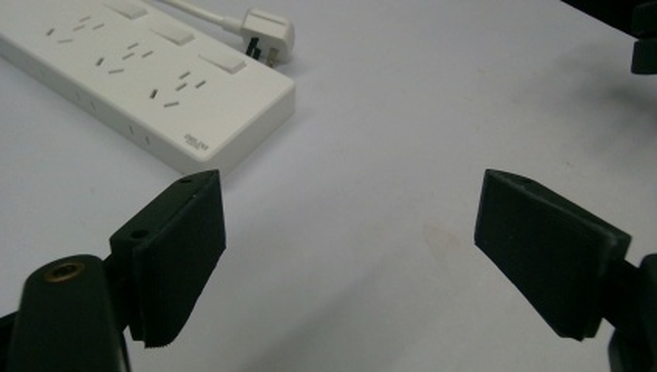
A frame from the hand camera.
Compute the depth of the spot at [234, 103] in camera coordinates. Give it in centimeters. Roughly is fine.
20 centimeters
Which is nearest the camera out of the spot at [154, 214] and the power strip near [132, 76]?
the spot at [154, 214]
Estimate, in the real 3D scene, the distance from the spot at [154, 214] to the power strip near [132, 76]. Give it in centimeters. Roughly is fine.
16 centimeters
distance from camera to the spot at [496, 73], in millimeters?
302 millimeters
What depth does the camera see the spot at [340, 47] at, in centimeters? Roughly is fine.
29 centimeters
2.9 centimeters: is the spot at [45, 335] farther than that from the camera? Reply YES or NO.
YES
